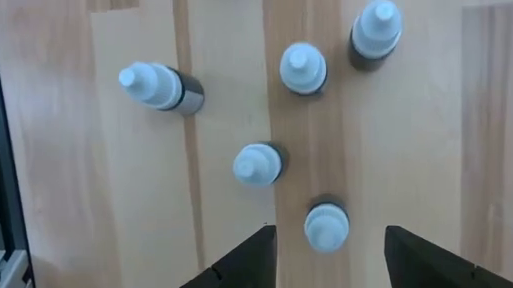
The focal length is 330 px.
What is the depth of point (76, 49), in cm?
16.3
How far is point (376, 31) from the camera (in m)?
0.109
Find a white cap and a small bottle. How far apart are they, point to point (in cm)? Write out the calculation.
White cap: pixel (302, 66), depth ≈ 11.0 cm
Small bottle: pixel (157, 86), depth ≈ 12.2 cm
Gap in the image plane ≈ 5.5 cm
Depth gap = 12.2 − 11.0 = 1.2 cm
Total distance = √(gap in the image plane² + depth gap²) = √(5.5² + 1.2²) = 5.6 cm
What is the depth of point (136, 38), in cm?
15.9
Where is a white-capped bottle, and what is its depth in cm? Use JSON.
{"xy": [257, 165], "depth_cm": 11.7}
